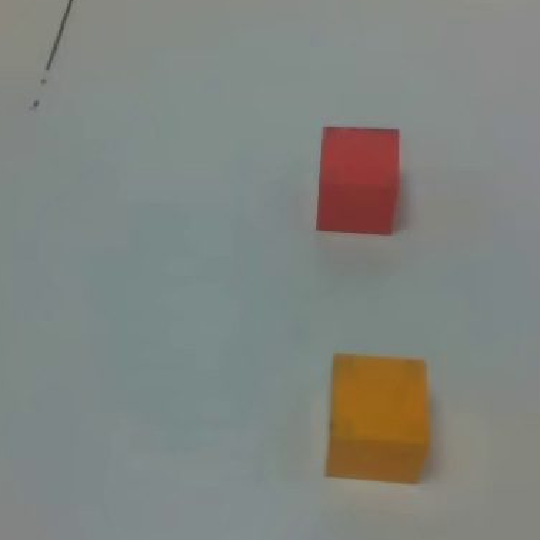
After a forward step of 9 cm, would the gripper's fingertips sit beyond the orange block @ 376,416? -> No
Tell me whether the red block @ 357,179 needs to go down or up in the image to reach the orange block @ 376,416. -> Down
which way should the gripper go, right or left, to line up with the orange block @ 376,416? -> Right
